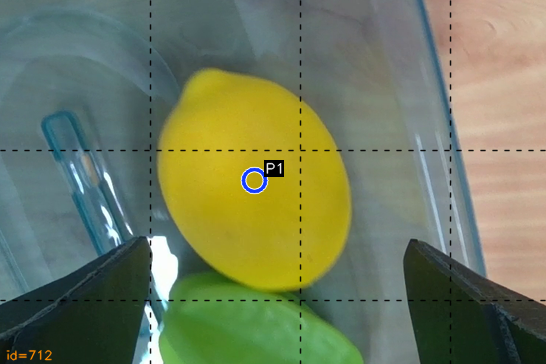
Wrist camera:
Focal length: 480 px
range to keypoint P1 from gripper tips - 1.1 inches.
